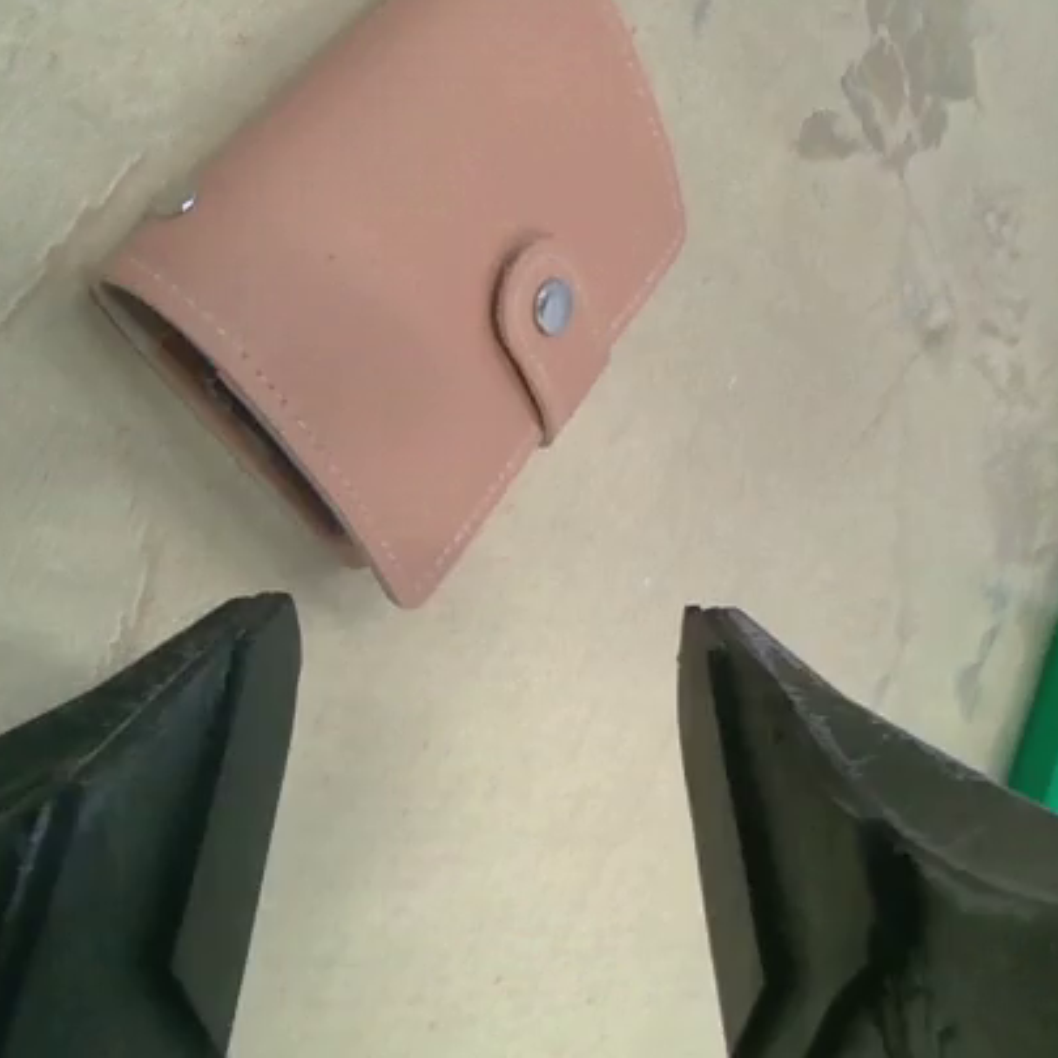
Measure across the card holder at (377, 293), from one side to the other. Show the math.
Real size ≈ 7.6 cm
Opposite edges: (296, 82), (587, 393)
Size in the image = sqrt((587 - 296)^2 + (393 - 82)^2) = 426 px
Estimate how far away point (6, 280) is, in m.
0.156
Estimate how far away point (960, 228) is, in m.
0.386
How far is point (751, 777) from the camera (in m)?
0.098
